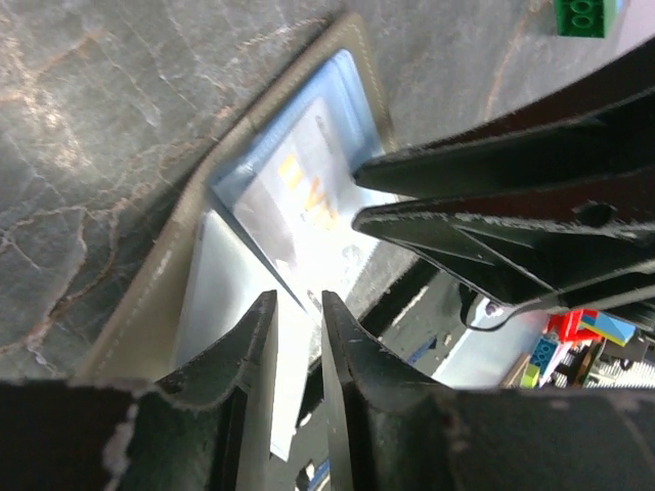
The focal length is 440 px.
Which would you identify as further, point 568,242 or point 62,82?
point 568,242

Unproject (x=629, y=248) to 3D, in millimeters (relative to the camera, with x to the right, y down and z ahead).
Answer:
(100, 1, 151)

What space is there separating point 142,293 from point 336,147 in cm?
8.7

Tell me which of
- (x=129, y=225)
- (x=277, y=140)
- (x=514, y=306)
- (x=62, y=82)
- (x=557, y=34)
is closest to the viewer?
(x=62, y=82)

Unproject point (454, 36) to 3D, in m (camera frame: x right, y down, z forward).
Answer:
(0.065, -0.107, 0.229)

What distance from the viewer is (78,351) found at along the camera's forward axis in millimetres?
126

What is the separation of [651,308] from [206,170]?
13.22 inches

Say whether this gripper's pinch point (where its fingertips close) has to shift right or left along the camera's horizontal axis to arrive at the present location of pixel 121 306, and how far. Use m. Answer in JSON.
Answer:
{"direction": "left", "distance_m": 0.053}

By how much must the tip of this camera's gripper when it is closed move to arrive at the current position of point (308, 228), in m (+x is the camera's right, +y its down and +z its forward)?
(0.002, -0.025, 0.023)

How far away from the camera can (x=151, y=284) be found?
137mm

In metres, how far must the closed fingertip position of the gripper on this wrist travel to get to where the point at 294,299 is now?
0.03

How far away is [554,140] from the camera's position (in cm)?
16.0

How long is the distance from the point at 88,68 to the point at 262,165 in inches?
2.23

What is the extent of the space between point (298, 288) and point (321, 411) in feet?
0.36

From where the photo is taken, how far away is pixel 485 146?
0.16 meters

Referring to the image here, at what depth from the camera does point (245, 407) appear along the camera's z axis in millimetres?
64

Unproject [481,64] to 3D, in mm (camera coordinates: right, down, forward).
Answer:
(90, -106, 265)

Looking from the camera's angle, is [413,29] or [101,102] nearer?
[101,102]

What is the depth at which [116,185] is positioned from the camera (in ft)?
0.39

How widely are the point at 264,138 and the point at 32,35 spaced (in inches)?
2.69

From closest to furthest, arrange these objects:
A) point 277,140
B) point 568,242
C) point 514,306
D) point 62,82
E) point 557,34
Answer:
point 62,82, point 277,140, point 568,242, point 514,306, point 557,34

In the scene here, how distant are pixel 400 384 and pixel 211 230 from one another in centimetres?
8.6

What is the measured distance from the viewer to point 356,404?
61 millimetres

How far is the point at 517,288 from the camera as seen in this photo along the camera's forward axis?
19.1cm

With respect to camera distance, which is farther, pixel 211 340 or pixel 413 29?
pixel 413 29

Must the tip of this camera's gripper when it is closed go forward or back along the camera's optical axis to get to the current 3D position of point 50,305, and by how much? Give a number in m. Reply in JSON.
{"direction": "back", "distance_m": 0.034}

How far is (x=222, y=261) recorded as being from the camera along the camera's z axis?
14.7 cm
